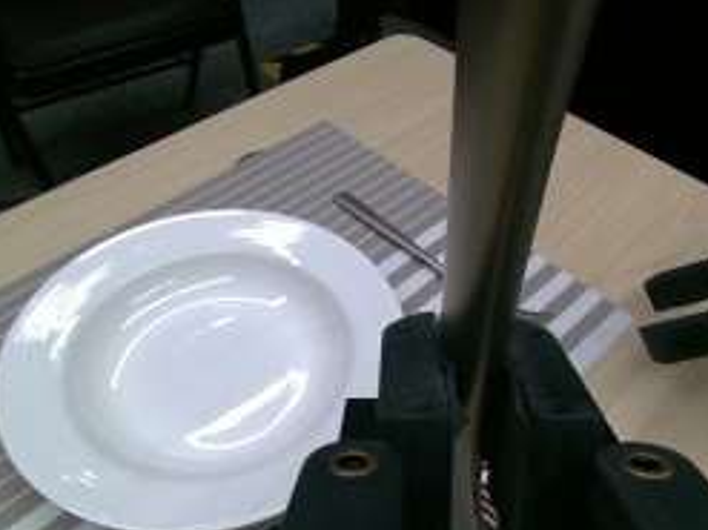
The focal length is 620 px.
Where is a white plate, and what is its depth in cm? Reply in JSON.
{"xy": [190, 348], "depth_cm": 36.1}
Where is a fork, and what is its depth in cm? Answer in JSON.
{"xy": [356, 207], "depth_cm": 45.5}
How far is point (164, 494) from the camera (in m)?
0.284
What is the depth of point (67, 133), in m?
1.456
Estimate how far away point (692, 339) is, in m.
0.320
